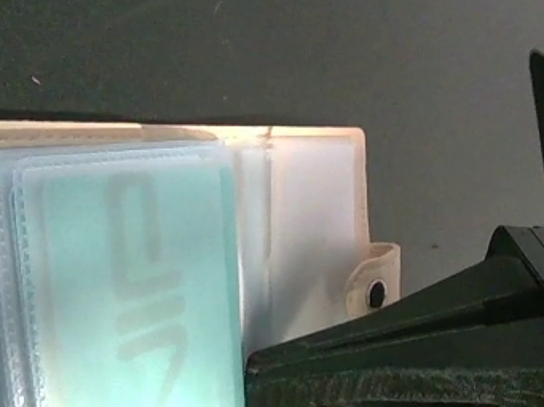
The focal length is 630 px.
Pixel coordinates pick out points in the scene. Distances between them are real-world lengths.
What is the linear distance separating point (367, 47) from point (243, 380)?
0.430 feet

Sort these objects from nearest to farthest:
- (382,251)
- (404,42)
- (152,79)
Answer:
(152,79), (382,251), (404,42)

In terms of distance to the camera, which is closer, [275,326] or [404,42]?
[275,326]

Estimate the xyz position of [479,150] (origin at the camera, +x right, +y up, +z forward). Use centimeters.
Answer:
(11.2, 2.8, 33.8)

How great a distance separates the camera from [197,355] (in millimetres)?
140

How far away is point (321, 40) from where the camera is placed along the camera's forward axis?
0.661 ft

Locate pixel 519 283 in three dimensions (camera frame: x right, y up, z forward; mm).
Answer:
(65, -21, 161)

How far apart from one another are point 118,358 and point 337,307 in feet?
0.309

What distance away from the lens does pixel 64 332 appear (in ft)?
0.364

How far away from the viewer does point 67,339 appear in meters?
0.112

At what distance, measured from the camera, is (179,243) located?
0.136 meters

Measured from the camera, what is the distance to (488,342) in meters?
0.141

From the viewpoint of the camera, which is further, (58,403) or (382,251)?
(382,251)

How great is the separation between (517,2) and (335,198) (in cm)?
26.9

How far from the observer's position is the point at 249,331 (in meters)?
0.162

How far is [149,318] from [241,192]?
0.045 metres

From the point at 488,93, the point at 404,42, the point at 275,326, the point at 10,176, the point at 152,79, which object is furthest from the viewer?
the point at 488,93

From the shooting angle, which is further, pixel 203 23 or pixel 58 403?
pixel 203 23

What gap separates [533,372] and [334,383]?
0.045 meters

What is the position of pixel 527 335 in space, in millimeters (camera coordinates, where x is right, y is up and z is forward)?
(59, -31, 141)

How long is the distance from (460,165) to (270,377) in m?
0.199

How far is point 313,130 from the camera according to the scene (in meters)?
0.193

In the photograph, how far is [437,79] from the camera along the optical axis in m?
0.286
